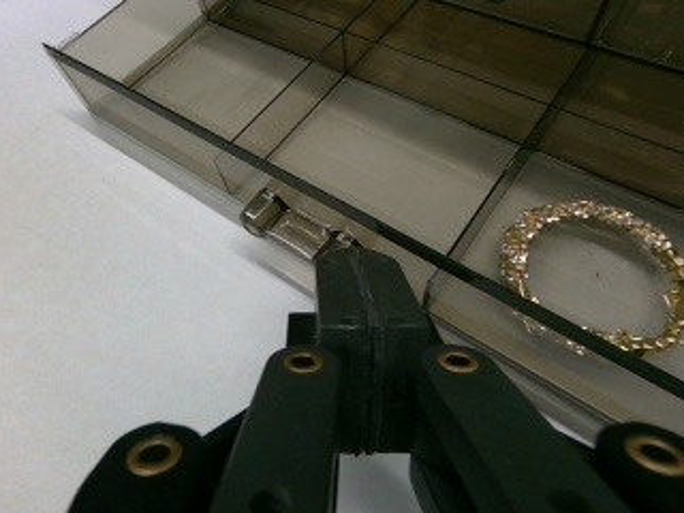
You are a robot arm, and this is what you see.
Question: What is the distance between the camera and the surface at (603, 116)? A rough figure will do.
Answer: 13 cm

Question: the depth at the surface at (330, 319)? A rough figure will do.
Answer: 8 cm

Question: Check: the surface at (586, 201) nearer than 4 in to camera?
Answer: no

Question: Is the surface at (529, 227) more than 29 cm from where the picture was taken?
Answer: no

